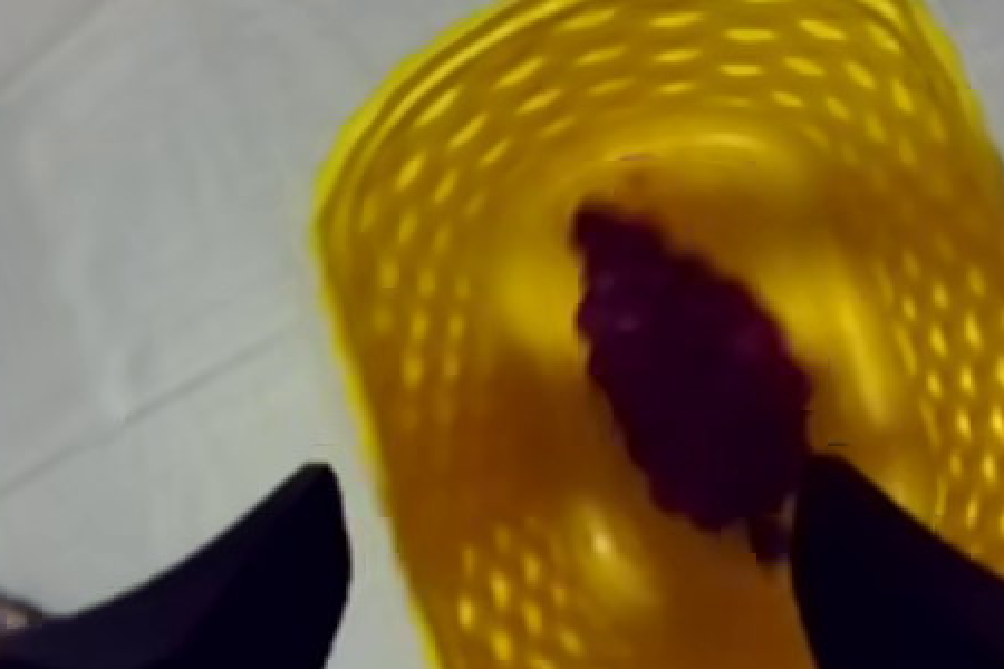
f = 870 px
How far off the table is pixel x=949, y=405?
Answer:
It's 43 mm up.
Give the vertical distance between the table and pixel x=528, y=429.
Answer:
It's 19 mm up.
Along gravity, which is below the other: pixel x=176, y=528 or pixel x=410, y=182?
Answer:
Pixel x=176, y=528 is lower.
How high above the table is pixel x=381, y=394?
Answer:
Its height is 97 mm.
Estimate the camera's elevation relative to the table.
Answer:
The camera is at 310 mm.
